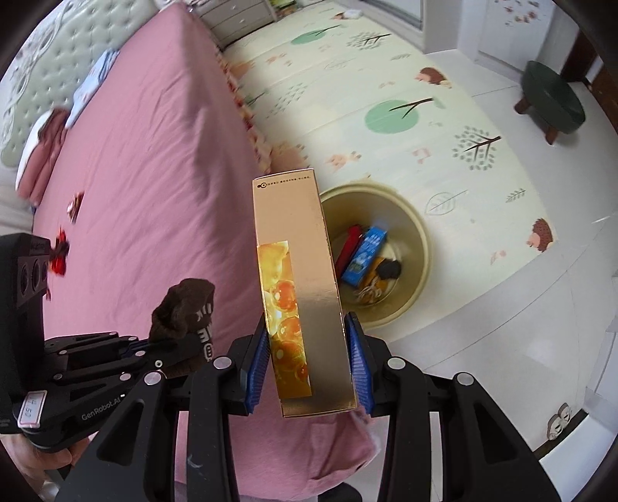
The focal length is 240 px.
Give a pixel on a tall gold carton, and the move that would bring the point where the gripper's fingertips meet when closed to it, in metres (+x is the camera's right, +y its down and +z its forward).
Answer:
(297,278), offset (-0.006, -0.028, -0.021)

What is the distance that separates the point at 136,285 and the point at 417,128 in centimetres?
86.8

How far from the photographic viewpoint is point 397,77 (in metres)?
0.685

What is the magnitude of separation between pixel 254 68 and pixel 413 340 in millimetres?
1352

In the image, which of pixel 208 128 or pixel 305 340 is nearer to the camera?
pixel 305 340

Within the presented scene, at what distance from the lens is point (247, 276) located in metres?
0.261

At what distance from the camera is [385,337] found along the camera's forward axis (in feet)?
2.107

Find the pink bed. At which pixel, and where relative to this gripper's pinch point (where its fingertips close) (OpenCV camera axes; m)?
(146, 185), offset (-0.237, -0.144, 0.148)

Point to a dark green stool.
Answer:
[552,100]

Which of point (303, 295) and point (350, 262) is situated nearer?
point (303, 295)

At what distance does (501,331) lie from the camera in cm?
53.1

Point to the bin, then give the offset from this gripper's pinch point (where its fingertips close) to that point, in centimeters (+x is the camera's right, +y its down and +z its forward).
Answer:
[417, 232], offset (20.5, -8.8, 28.4)

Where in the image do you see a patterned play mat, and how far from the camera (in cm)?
(386, 77), 69.8 cm

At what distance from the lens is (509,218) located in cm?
54.7

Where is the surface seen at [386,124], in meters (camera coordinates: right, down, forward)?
(0.267, -0.461, 0.686)

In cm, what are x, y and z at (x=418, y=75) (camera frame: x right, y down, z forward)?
(44.5, -74.0, 66.2)

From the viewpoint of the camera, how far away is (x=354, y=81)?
73.3cm

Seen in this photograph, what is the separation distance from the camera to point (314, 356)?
3.88 inches

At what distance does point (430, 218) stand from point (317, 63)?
82.8cm

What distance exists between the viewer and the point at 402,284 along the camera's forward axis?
0.572m

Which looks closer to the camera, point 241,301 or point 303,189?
point 303,189

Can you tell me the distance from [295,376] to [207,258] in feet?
0.592
